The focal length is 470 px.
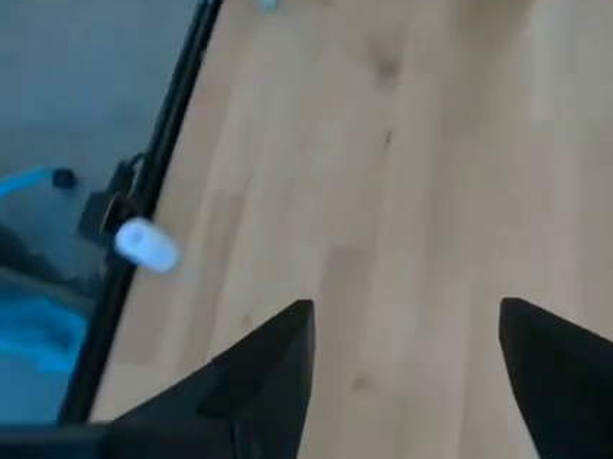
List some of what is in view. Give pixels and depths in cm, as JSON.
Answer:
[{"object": "bottle", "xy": [143, 247], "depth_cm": 44.5}]

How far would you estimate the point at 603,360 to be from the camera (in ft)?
0.22

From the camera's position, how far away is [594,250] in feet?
1.34

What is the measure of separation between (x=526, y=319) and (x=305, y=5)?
577 mm

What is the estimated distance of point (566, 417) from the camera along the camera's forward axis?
0.240 ft

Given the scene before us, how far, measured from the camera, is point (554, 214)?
0.43 metres

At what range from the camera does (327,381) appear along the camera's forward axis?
0.42m

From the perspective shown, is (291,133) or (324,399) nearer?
(324,399)

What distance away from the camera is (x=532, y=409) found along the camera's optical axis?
85 millimetres

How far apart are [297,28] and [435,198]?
27.7 centimetres

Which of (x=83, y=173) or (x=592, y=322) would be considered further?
(x=83, y=173)

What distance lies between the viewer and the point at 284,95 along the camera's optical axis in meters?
0.54

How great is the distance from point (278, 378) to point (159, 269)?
16.99 inches

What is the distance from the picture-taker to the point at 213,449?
0.169 ft

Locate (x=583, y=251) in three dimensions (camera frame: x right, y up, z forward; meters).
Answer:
(0.261, -0.021, 0.410)

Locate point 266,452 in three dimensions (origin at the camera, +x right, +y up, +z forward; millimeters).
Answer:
(-6, -33, 69)

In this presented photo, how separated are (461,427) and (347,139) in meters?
0.30

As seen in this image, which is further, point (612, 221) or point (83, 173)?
point (83, 173)
